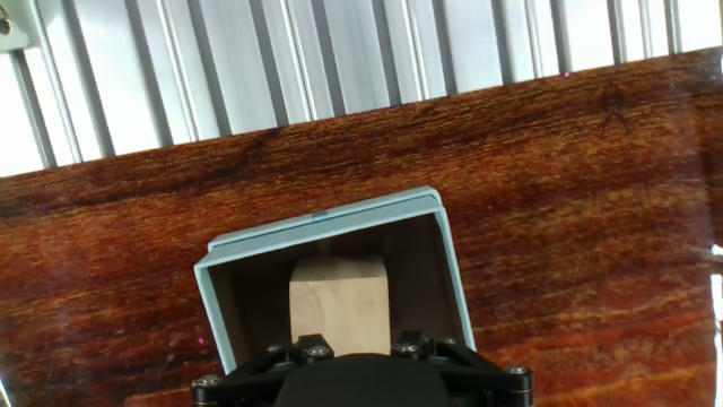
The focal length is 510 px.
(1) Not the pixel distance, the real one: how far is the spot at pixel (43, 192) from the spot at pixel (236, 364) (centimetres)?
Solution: 18.5 centimetres.
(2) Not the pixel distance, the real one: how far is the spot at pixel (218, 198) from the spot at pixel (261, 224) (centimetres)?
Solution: 3.5 centimetres.
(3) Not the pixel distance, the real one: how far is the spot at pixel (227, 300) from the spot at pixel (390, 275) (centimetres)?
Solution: 11.5 centimetres.
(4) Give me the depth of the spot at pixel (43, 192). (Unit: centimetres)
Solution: 35.4 centimetres.
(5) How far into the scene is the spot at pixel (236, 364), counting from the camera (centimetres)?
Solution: 30.8 centimetres.
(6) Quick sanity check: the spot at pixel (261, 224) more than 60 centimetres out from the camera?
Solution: No.
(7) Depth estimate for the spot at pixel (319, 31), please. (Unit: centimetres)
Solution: 34.8 centimetres.
